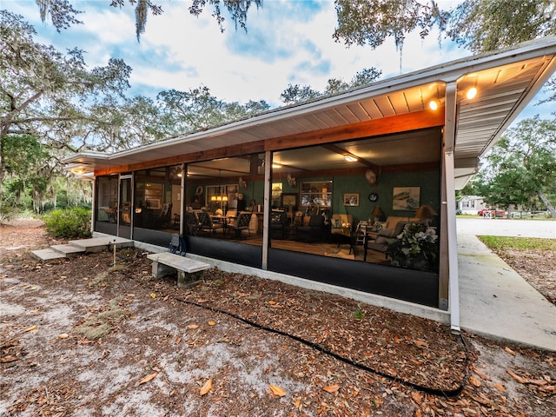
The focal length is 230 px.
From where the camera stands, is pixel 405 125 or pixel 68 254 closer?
pixel 405 125

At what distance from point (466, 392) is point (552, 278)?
478 cm

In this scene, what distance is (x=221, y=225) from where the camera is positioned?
7.07m

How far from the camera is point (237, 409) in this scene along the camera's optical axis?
161cm

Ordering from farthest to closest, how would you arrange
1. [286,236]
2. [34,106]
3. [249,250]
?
[34,106] > [286,236] > [249,250]

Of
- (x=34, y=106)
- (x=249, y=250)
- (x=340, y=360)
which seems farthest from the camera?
(x=34, y=106)

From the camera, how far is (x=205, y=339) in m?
2.46

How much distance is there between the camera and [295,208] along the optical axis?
8633 mm

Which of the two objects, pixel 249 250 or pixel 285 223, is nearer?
pixel 249 250

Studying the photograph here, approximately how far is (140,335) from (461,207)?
1976 inches

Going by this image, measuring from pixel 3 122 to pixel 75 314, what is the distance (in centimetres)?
1022

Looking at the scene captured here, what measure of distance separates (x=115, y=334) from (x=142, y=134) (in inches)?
465

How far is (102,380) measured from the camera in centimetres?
187

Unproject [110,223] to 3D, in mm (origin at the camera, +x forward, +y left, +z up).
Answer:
(8141, 5894, -536)

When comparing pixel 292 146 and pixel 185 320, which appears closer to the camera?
pixel 185 320

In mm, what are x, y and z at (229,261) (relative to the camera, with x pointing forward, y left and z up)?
(4773, 996, -1086)

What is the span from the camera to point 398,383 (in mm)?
1830

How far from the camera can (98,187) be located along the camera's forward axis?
8.84 meters

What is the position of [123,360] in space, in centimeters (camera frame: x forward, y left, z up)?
(212, 141, -139)

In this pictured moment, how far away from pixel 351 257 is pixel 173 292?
10.1ft

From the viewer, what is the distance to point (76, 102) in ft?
31.3

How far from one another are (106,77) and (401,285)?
12.6 metres

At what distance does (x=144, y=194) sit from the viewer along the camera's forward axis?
731cm
